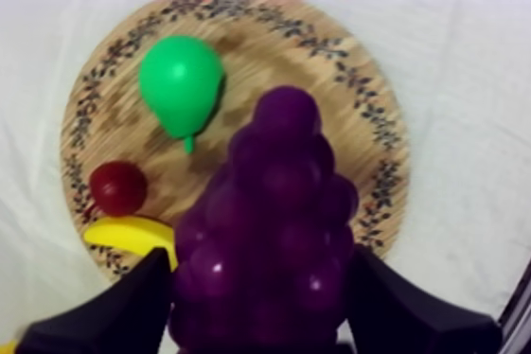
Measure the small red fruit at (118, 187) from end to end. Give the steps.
Actual size ≈ 4.9 cm
Edge pixels: (112, 161), (126, 215)
Size in pixels = sqrt((126 - 112)^2 + (215 - 161)^2) = 56 px
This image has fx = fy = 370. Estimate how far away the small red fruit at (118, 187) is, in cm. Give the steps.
Depth = focal length * actual size / size in pixels = 370 * 4.9 / 56 = 32.4 cm
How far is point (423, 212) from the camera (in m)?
0.293
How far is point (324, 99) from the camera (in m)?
0.287
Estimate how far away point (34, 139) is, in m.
0.355
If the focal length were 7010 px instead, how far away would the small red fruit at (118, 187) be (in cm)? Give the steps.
Depth = focal length * actual size / size in pixels = 7010 * 4.9 / 56 = 613.4 cm
